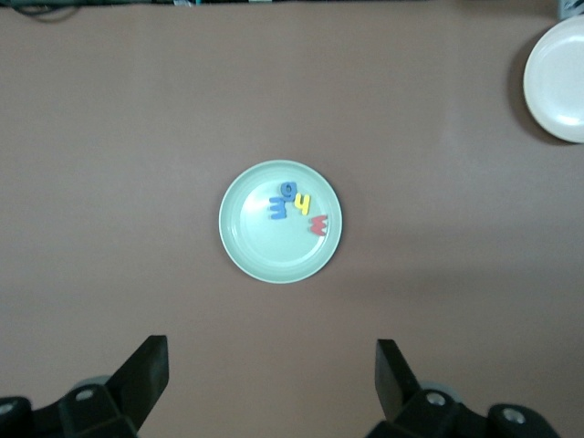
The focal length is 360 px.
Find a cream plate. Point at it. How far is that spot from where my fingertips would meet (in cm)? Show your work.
Where the fingertips would meet: at (272, 356), depth ≈ 16.4 cm
Cream plate: at (558, 82), depth ≈ 57.5 cm
Forward = object depth - fingertip depth = 57.5 - 16.4 = 41.1 cm
Right of the fingertips ≈ 44.3 cm
Down from the fingertips ≈ -29.2 cm
Total distance = sqrt(forward^2 + right^2 + down^2) = sqrt(41.1^2 + 44.3^2 + (-29.2)^2) = 67.1 cm
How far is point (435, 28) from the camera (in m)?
0.585
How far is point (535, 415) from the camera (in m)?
0.097
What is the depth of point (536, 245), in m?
0.597
